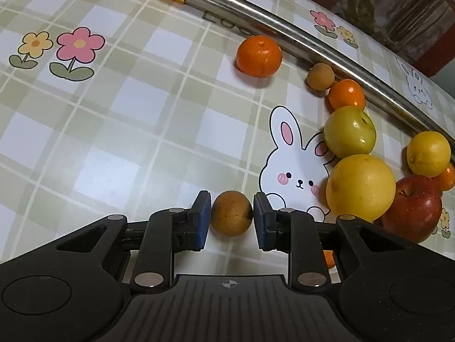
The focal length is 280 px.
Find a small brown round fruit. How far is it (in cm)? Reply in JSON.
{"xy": [231, 218], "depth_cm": 13.8}
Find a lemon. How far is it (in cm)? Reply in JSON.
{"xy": [428, 153], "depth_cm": 24.4}
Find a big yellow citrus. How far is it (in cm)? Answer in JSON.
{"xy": [360, 187], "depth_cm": 17.6}
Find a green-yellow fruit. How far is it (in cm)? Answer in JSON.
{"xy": [349, 131], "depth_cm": 20.9}
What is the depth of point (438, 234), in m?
0.254
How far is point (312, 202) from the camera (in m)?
0.210
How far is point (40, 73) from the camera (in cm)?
17.0
